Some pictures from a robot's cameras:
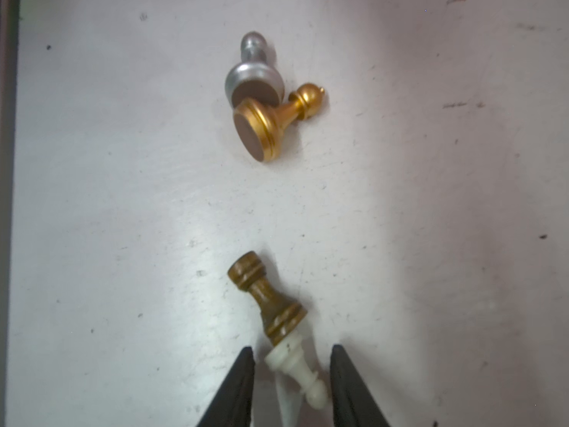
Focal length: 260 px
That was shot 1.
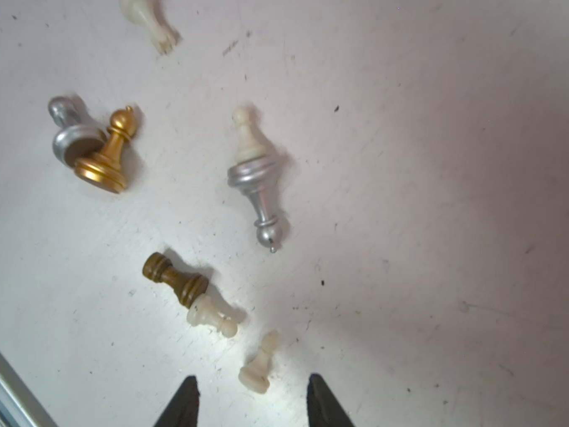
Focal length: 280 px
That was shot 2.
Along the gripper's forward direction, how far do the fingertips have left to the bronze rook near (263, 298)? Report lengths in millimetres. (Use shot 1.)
9
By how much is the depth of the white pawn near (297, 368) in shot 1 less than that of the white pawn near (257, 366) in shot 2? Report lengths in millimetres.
55
